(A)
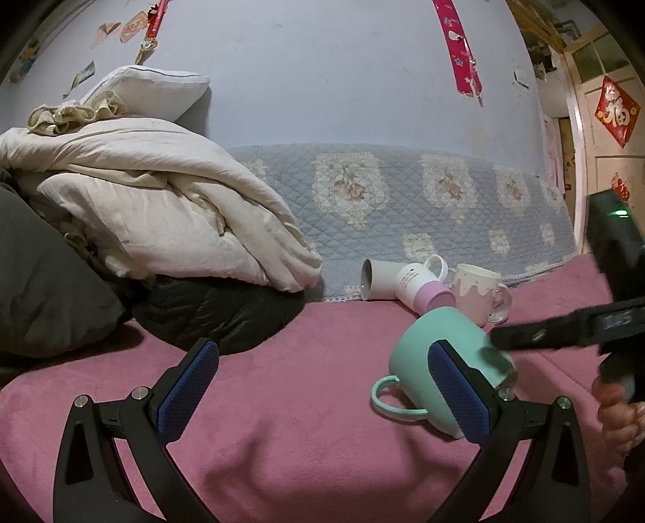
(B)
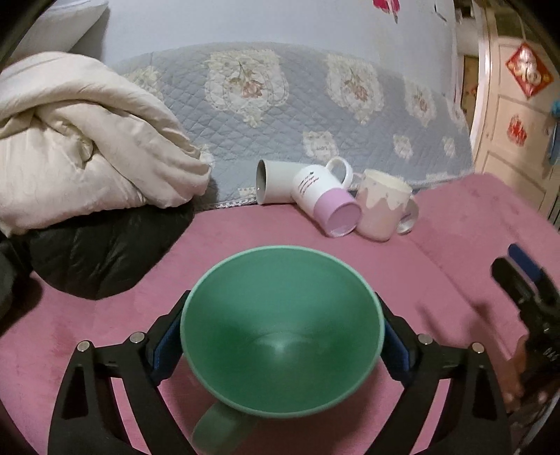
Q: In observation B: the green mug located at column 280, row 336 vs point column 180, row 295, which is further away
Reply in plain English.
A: point column 180, row 295
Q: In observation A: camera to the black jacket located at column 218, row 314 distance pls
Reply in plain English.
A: 27.8 centimeters.
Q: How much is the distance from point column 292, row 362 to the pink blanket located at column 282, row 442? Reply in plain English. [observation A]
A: Close to 11.6 centimeters.
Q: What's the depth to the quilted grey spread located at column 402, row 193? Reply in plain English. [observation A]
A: Depth: 59.6 centimeters.
